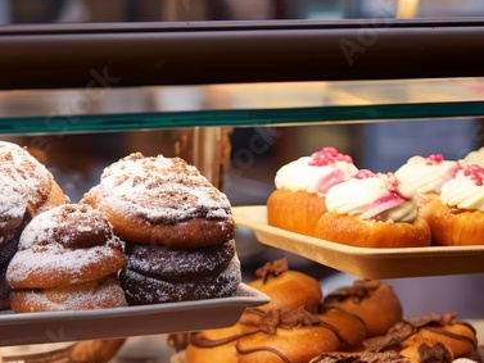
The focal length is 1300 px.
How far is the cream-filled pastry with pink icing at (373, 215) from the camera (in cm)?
243.4
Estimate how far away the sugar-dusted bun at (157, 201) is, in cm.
207.2
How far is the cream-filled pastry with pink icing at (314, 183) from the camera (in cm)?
259.0
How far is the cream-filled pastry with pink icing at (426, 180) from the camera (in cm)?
267.2
